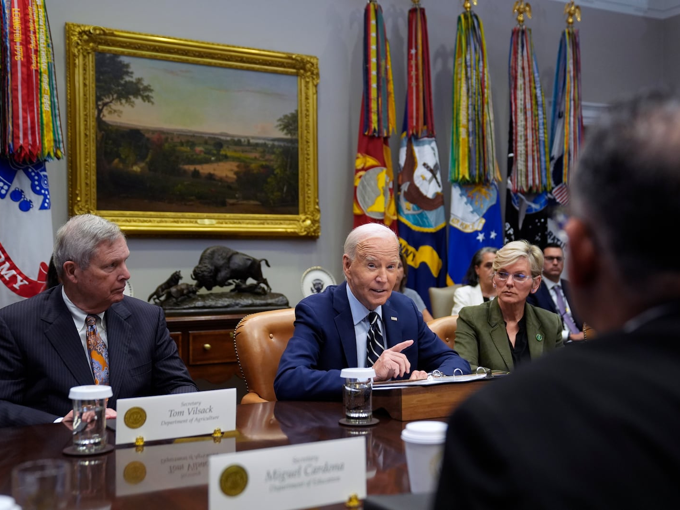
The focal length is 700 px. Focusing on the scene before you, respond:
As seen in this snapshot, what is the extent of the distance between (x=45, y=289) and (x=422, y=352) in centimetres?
147

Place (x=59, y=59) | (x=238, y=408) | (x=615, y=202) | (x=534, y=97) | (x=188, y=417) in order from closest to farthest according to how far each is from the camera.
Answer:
1. (x=615, y=202)
2. (x=188, y=417)
3. (x=238, y=408)
4. (x=59, y=59)
5. (x=534, y=97)

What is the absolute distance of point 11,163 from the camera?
4.23 m

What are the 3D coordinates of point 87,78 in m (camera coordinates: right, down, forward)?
(-1.76, -1.23, 4.91)

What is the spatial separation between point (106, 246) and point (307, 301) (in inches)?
29.9

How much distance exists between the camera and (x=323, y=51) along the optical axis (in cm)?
576

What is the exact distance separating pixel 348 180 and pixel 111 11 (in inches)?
86.5

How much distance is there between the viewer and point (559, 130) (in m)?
6.13

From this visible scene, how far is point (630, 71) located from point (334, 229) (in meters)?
3.76

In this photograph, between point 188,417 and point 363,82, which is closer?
point 188,417

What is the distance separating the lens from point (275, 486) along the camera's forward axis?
1.15 meters

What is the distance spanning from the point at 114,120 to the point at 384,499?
14.9 ft

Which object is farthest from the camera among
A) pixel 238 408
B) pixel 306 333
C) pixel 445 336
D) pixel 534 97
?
pixel 534 97

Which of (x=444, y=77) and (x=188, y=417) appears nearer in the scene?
(x=188, y=417)

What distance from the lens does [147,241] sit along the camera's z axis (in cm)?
513

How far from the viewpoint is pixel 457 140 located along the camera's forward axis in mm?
5734

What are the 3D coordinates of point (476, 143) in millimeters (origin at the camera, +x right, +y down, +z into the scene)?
(1123, -915, 5739)

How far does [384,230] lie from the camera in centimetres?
286

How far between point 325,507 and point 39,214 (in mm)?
3691

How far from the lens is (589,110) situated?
6928mm

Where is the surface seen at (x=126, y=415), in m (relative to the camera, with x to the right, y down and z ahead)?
(-0.53, 0.40, 1.73)

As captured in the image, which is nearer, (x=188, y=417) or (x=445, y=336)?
(x=188, y=417)

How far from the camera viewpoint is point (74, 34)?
486cm
